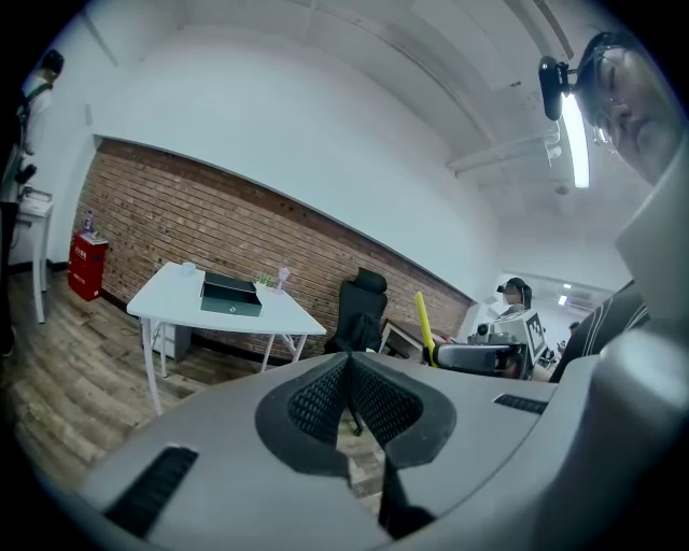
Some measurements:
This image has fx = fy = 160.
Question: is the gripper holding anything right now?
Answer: no, there's nothing between the gripper's fingers.

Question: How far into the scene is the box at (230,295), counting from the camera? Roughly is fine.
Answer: About 2 feet.

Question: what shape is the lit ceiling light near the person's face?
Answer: a long, thin strip

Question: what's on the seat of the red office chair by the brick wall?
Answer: the office chair by the brick wall is actually black, not red.

